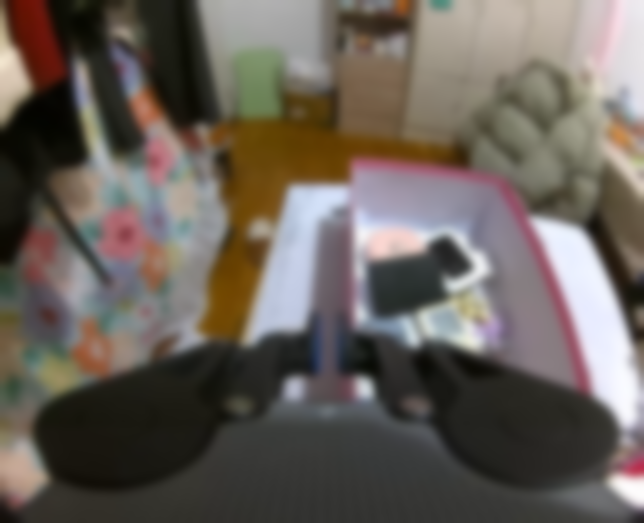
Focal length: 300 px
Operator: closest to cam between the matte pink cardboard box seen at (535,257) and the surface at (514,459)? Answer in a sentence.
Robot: It looks like the surface at (514,459) is nearer.
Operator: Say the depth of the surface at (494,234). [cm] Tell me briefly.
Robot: Around 35.1 cm.
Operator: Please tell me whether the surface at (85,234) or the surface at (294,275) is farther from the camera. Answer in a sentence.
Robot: The surface at (85,234) is deeper.
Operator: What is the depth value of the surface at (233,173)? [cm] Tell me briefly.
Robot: Depth: 171.2 cm.
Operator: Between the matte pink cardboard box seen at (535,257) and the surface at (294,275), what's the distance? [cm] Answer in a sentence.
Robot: I get 27.5 cm.
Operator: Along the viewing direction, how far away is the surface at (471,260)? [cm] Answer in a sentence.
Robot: It's 33.9 cm away.
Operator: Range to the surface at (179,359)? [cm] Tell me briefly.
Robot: Approximately 7.5 cm.
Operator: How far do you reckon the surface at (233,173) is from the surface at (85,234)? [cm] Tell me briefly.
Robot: approx 124.0 cm
